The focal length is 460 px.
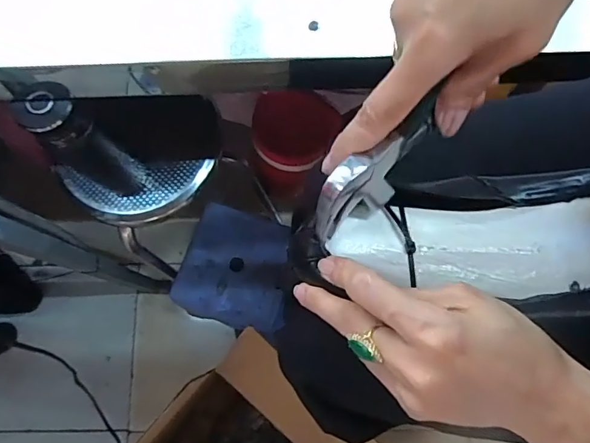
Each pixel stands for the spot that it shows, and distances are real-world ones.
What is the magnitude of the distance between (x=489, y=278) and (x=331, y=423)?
0.200 metres

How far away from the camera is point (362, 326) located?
0.231 meters

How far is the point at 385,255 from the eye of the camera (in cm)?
27.1

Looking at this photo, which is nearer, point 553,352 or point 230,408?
point 553,352

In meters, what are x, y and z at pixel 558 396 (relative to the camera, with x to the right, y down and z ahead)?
(0.122, 0.081, 0.212)

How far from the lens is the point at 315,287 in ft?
0.886

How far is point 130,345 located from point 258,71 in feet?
2.988

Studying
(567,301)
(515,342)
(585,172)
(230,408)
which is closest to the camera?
(515,342)

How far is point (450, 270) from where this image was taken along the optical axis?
269 millimetres

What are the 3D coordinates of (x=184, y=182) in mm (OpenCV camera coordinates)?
(-177, -62, 737)

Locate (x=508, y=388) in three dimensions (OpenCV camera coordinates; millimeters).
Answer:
(96, 75, 207)

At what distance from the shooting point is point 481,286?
268mm

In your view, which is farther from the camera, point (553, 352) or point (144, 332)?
point (144, 332)

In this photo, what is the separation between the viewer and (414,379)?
0.207 metres

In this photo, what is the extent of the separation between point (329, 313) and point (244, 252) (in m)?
0.691

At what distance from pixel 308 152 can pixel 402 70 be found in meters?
0.597

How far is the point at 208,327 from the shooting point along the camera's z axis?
115.3 cm

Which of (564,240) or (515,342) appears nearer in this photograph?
(515,342)

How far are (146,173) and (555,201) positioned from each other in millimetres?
592

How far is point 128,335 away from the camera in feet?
3.805

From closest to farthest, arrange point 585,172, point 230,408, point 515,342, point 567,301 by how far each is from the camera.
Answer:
1. point 515,342
2. point 567,301
3. point 585,172
4. point 230,408

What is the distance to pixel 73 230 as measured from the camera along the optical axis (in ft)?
3.800

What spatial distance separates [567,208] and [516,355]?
116 mm
